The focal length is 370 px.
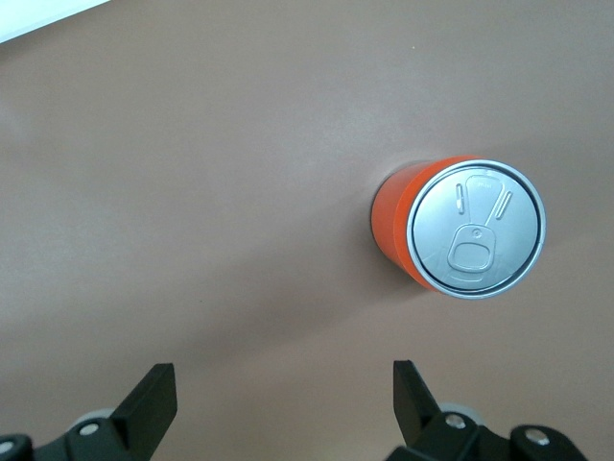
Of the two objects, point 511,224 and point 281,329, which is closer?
point 511,224

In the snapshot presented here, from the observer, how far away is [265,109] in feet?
2.000

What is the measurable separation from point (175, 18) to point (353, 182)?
391 mm

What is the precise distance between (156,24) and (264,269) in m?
0.436

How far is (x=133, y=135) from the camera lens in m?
0.616

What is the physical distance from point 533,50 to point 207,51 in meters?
0.528

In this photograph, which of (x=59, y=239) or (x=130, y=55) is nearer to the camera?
(x=130, y=55)

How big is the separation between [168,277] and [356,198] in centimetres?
35.3

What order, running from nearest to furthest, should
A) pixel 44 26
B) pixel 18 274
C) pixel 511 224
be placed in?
pixel 511 224, pixel 44 26, pixel 18 274

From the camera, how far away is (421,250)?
0.440 m

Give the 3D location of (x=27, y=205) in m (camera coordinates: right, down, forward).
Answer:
(-0.485, -0.046, 0.631)

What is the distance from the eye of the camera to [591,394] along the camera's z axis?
67.0 centimetres

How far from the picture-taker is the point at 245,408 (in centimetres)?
67.9

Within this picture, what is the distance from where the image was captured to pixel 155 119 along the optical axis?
2.009 ft

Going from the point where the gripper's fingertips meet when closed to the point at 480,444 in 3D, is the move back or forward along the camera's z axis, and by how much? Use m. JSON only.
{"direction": "back", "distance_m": 0.065}

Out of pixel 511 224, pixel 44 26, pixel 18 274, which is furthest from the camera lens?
pixel 18 274

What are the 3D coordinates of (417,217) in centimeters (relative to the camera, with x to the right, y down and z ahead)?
(12.7, -1.7, 43.5)

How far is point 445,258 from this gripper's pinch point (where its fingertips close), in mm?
327

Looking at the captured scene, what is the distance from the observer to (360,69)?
0.600m

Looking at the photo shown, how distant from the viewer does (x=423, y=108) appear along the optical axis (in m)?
0.608

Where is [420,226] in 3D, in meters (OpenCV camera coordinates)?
(0.131, -0.007, 0.436)

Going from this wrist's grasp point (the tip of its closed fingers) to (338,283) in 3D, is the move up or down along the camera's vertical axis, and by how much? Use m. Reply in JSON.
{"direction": "down", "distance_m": 0.030}

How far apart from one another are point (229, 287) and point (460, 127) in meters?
0.475

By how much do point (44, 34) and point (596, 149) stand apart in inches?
36.43

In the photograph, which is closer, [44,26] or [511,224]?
[511,224]

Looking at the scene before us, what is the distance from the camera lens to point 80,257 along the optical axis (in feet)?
2.111

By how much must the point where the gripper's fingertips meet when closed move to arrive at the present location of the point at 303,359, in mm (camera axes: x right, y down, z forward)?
(0, 169, 502)
